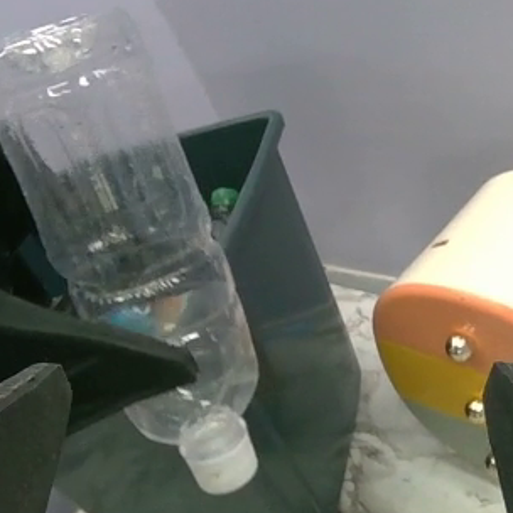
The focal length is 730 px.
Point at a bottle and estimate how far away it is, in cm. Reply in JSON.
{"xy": [78, 120], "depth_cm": 26.0}
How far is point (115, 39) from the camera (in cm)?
25.9
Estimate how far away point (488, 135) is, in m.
0.730
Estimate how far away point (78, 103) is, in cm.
25.8
